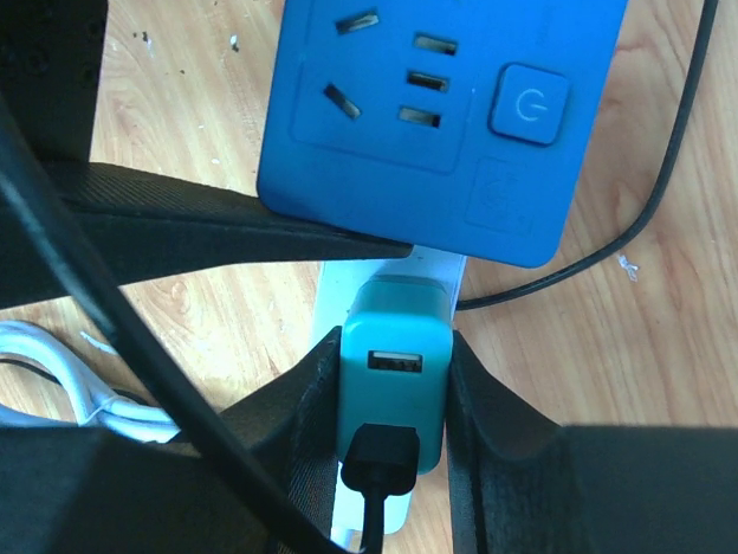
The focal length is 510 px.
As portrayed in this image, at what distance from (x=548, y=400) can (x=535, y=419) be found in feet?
0.404

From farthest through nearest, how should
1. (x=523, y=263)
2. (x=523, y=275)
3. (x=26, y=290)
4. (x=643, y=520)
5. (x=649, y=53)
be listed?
(x=523, y=275) → (x=649, y=53) → (x=523, y=263) → (x=26, y=290) → (x=643, y=520)

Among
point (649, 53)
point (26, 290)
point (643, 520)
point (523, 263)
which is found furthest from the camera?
point (649, 53)

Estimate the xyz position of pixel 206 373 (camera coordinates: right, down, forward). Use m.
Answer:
(-0.076, 0.046, 0.249)

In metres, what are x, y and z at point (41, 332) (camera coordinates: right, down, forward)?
(-0.165, 0.028, 0.273)

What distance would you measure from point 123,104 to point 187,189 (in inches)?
6.00

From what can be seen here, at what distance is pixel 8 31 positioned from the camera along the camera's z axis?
3.89 inches

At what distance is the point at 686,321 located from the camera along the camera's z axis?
16.8 cm

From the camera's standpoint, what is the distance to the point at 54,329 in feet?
0.909

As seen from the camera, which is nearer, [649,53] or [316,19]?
[316,19]

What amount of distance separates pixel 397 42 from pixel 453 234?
37 mm

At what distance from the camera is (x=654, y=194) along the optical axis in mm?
161

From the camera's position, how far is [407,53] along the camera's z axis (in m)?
0.091

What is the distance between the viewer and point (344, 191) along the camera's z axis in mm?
100

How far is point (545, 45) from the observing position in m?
0.087

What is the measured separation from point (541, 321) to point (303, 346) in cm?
10.2

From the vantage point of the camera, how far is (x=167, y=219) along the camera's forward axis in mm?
83

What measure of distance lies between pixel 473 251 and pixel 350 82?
3.9 cm

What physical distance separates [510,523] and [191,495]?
0.102 ft

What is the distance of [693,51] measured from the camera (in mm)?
148

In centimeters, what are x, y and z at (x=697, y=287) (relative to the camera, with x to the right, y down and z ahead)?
(11.3, 0.3, 16.4)

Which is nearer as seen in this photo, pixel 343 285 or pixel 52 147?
pixel 52 147

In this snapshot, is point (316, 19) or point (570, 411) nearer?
point (316, 19)
